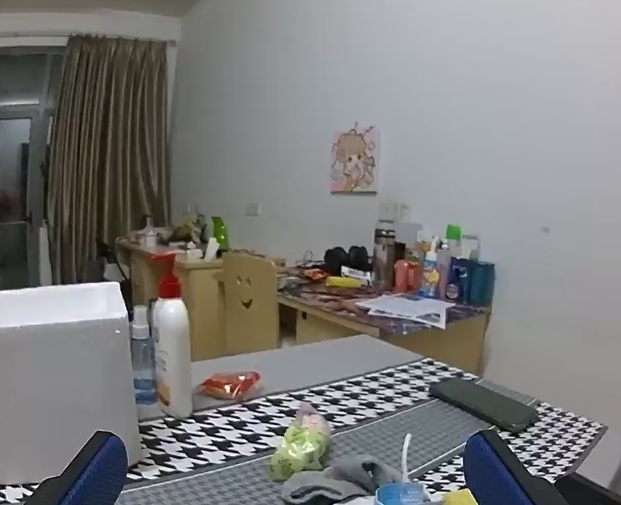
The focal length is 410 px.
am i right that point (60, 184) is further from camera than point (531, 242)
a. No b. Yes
b. Yes
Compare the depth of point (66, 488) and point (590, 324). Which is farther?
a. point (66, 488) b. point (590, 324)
b. point (590, 324)
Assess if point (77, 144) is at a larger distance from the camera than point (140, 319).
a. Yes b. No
a. Yes
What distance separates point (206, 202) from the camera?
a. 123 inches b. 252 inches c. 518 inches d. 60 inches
a. 123 inches
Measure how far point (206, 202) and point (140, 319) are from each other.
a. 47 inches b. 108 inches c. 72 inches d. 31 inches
b. 108 inches
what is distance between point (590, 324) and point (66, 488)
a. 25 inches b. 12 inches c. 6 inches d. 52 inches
d. 52 inches
